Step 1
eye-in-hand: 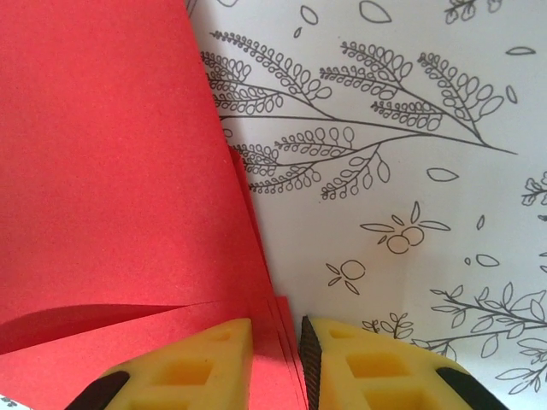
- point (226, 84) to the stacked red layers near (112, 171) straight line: 4 cm
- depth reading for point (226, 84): 8 cm
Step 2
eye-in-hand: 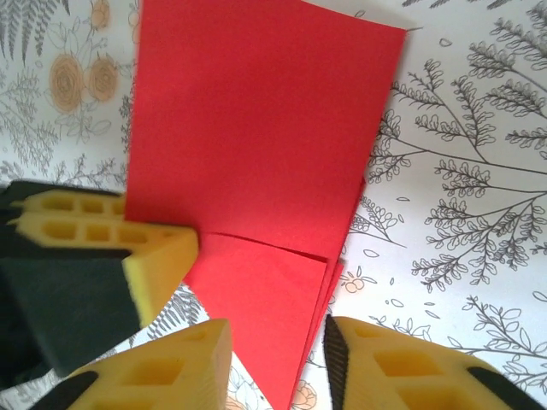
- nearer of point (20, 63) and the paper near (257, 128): The paper near (257, 128)
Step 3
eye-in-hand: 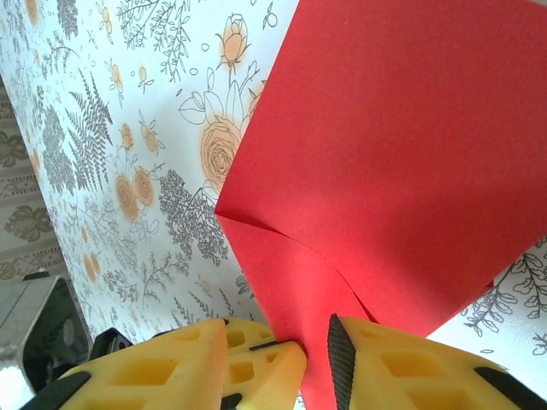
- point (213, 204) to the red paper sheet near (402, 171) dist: 11 cm
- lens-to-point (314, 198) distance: 13 cm
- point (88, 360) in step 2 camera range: 12 cm
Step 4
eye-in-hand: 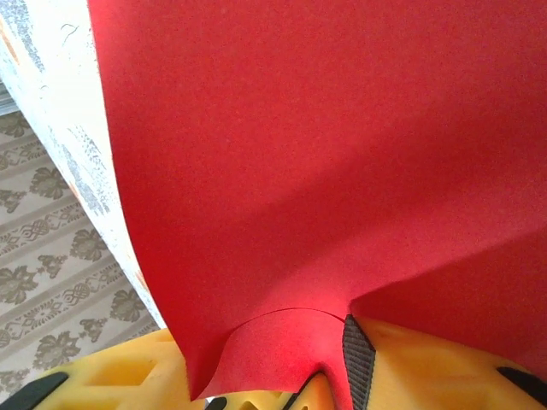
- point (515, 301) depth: 6 cm
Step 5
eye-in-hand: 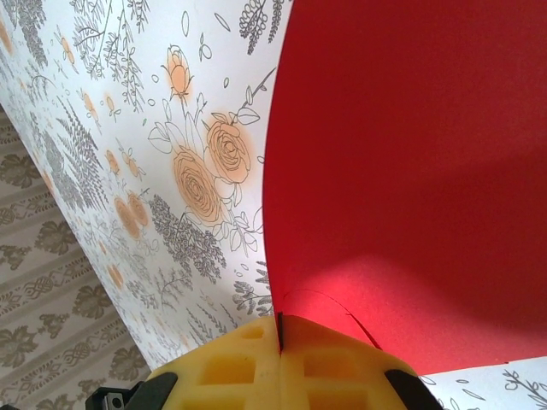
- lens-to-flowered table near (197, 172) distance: 16 cm
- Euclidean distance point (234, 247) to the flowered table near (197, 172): 4 cm
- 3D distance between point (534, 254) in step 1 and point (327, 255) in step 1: 5 cm
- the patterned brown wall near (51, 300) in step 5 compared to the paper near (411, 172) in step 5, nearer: The paper
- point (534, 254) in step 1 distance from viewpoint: 8 cm
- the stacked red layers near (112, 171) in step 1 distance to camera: 9 cm
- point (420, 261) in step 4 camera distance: 7 cm
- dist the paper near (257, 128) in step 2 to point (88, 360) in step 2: 11 cm
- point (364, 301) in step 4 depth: 9 cm
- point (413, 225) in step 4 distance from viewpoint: 7 cm
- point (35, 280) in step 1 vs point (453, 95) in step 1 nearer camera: Point (453, 95) in step 1
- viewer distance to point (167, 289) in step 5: 28 cm
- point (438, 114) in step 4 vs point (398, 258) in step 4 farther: Point (398, 258) in step 4
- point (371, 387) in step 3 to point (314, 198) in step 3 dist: 8 cm
